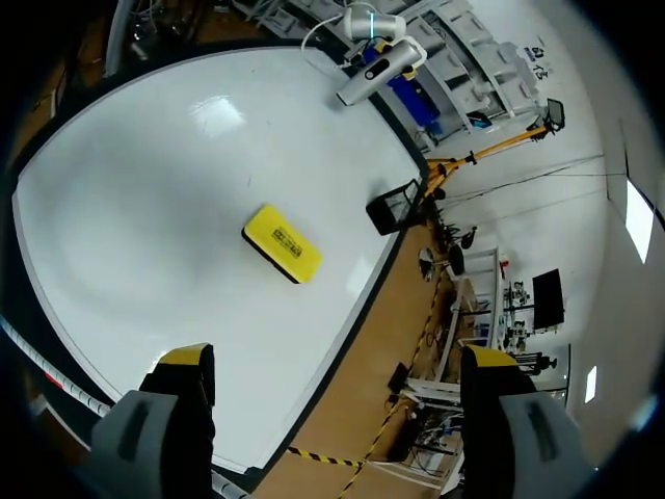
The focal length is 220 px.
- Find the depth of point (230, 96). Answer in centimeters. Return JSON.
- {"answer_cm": 27.3}
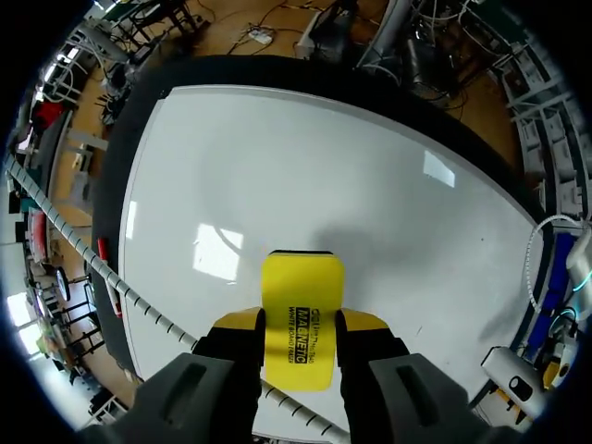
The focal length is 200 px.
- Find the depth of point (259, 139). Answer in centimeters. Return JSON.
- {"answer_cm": 19.4}
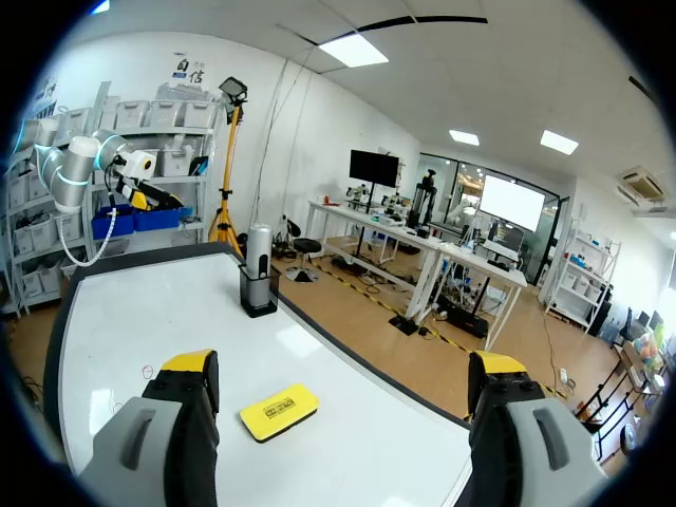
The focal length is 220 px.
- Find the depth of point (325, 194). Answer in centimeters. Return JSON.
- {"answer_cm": 346.3}
